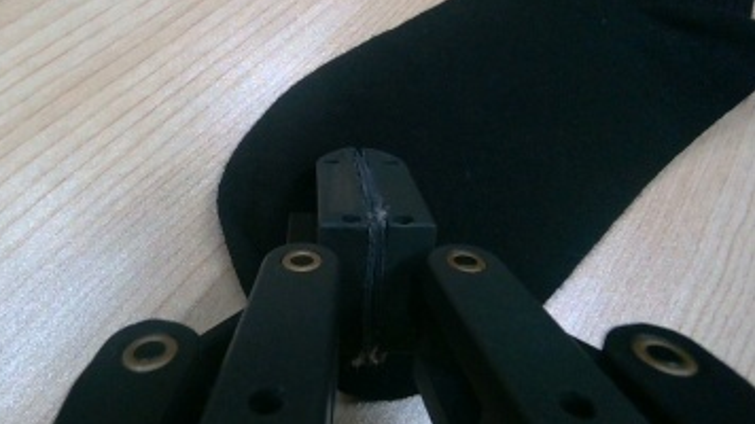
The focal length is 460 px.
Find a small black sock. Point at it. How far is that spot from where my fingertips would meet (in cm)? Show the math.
Where the fingertips would meet: at (353, 204), depth ≈ 11.4 cm
Small black sock: at (537, 94), depth ≈ 13.3 cm
Ahead = object depth − fingertip depth = 13.3 − 11.4 = 1.9 cm
Right of the fingertips ≈ 5.5 cm
Down from the fingertips ≈ -3.1 cm
Straight-line distance = √(ahead² + right² + down²) = √(1.9² + 5.5² + (-3.1)²) = 6.6 cm
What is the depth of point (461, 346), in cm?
6.1
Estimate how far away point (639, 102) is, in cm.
13.6
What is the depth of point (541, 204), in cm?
11.9
